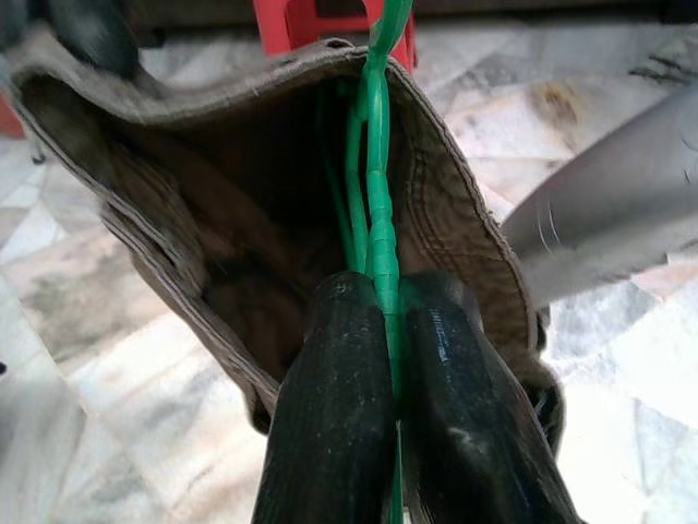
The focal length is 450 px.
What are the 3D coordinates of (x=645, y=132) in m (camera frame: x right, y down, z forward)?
(0.180, -0.079, 0.267)

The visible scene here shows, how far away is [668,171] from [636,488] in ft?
2.206

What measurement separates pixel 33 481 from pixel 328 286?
1026 millimetres

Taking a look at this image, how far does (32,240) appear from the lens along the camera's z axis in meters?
1.067

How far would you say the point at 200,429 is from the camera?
826mm

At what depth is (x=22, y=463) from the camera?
0.830 metres

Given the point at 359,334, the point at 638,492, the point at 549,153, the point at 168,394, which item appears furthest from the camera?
the point at 549,153

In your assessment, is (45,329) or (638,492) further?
(45,329)

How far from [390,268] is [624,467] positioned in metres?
0.836

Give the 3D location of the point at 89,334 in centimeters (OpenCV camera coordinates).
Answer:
(-56.4, 15.8, 93.5)

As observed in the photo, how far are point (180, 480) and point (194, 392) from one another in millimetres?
157

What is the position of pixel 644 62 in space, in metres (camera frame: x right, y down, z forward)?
(0.761, -0.518, 1.134)

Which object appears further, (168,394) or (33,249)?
(33,249)

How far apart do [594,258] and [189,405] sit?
0.778m

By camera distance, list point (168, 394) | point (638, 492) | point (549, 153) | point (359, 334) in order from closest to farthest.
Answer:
point (359, 334) → point (638, 492) → point (168, 394) → point (549, 153)

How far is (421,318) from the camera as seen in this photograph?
71 millimetres

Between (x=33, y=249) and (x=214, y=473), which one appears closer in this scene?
(x=214, y=473)

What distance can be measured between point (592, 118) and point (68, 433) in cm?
135.0

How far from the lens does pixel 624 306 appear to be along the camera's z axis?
82.8 centimetres

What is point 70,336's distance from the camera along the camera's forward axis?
3.071ft

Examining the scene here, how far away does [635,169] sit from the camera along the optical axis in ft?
0.882

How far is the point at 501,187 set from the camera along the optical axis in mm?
1005

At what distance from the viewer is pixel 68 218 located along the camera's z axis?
1.090 meters
